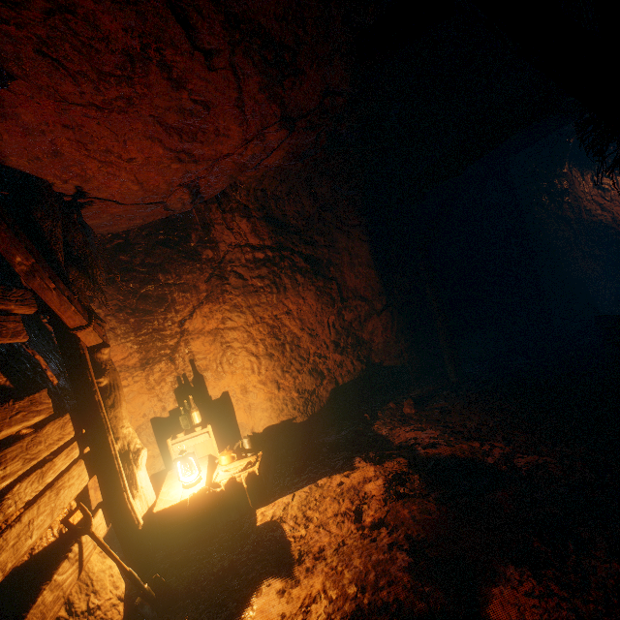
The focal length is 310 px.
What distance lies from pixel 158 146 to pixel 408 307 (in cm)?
534

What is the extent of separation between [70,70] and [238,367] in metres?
4.37

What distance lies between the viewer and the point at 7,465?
219 cm

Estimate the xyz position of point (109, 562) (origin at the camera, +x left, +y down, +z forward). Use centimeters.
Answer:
(192, 243, 298)

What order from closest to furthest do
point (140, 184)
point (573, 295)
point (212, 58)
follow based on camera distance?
point (212, 58), point (140, 184), point (573, 295)

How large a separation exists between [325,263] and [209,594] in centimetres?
499

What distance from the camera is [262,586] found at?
2.71 meters

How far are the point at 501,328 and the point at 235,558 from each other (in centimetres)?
685

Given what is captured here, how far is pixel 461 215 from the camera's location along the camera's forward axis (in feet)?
22.2

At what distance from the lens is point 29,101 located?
2430 millimetres

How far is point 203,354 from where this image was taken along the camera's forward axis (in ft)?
18.6

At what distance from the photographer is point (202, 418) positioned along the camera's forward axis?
5070mm

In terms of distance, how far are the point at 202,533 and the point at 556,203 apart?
1007cm

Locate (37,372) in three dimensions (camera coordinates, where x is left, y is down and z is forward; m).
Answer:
(2.80, 0.64, 3.19)

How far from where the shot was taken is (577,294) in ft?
24.7

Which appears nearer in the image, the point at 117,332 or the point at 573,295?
the point at 117,332

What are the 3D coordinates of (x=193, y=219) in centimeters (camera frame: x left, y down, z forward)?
(206, -160, 547)

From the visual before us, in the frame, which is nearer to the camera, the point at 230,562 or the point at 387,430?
the point at 230,562

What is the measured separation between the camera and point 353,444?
506 centimetres

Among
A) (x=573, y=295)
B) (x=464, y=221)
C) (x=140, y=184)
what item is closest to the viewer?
(x=140, y=184)

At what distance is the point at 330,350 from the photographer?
6320 millimetres

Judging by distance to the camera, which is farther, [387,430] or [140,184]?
[387,430]

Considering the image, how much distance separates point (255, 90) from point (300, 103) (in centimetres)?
54
